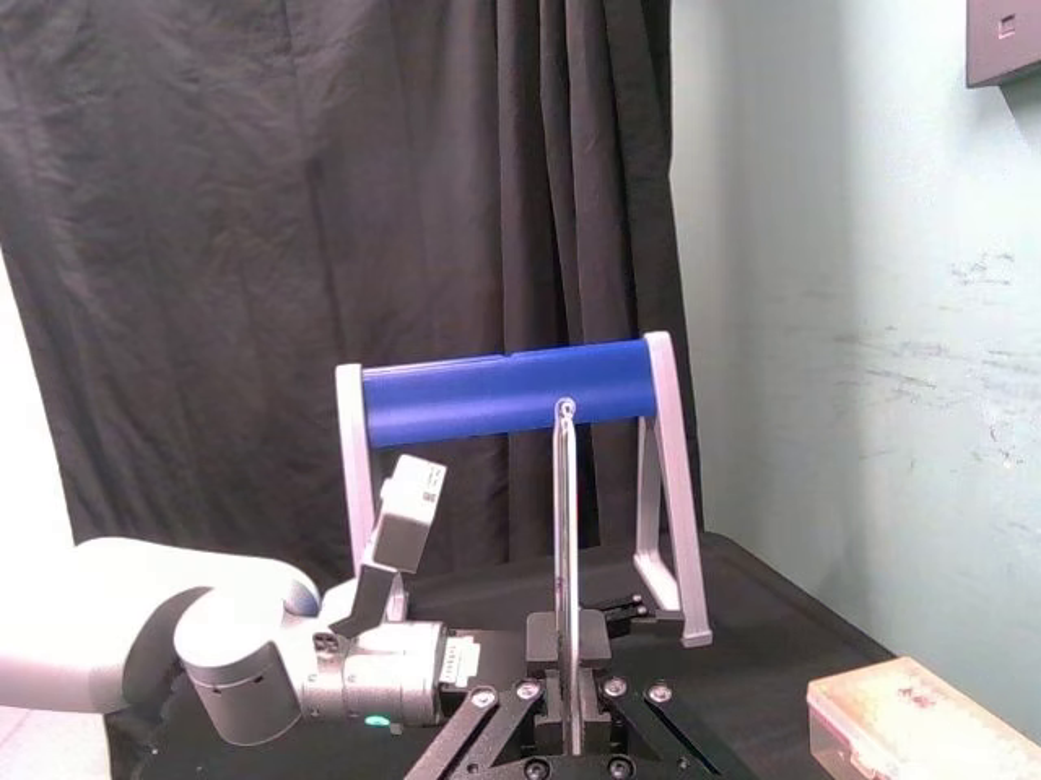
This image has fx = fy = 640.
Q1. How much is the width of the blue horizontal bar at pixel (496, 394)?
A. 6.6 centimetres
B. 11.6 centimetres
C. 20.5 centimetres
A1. A.

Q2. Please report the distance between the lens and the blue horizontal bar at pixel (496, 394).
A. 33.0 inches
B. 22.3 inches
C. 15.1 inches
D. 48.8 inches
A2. B.

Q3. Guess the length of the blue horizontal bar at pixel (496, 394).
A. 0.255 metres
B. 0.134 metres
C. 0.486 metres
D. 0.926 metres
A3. A.

